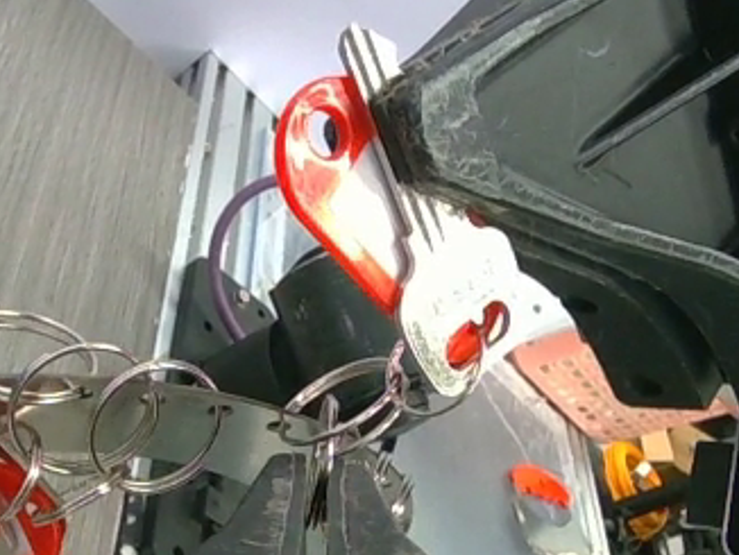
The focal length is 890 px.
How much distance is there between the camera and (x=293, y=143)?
0.114 m

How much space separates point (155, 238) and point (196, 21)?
220mm

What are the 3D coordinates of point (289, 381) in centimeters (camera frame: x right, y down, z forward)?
(-3.8, 5.0, 41.7)

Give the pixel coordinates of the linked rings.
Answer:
[103,402]

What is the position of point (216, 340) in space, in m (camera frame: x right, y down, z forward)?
(-0.086, 0.036, 0.492)

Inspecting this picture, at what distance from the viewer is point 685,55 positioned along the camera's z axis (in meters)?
0.160

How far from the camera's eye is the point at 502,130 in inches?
5.10

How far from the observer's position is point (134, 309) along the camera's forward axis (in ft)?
1.516

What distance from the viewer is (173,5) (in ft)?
2.121

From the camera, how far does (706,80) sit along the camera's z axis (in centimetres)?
15.2

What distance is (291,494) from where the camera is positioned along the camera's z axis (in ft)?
0.389

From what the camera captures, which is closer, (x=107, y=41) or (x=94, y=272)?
(x=94, y=272)

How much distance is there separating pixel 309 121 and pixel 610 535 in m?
3.752

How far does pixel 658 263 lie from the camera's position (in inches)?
6.06

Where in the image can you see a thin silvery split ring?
[357,402]

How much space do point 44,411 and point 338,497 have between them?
58 millimetres

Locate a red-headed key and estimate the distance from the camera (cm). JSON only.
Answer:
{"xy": [341, 189], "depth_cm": 11.8}

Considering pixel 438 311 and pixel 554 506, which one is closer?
pixel 438 311

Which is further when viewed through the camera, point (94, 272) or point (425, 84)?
point (94, 272)

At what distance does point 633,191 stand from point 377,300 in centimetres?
5.3
